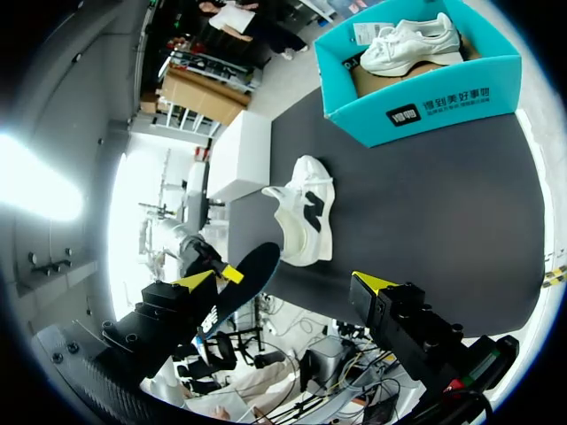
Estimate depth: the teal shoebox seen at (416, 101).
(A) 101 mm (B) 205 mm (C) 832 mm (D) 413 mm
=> B
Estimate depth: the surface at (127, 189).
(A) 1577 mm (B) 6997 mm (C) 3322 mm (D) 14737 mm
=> C
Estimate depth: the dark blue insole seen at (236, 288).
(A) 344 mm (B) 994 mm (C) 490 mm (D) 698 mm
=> A
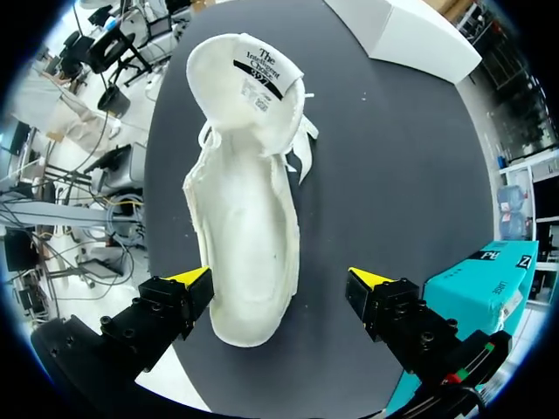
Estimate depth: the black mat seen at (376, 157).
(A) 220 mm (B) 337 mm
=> A
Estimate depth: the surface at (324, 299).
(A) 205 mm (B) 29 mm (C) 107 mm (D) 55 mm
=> A
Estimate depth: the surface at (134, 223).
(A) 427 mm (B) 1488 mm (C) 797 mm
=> C
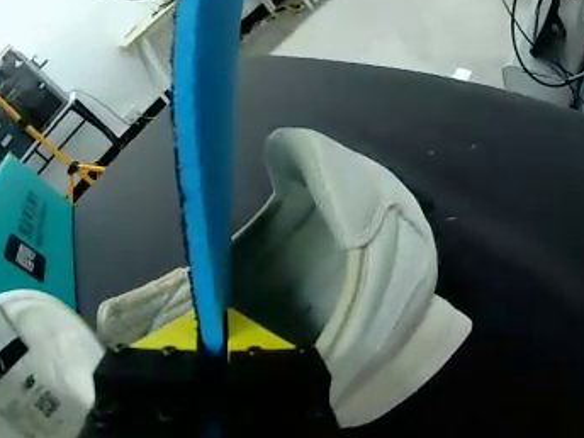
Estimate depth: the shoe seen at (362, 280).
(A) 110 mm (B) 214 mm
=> A
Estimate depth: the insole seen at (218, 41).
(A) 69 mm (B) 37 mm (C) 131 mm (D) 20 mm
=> A
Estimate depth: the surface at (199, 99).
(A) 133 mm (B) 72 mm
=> B
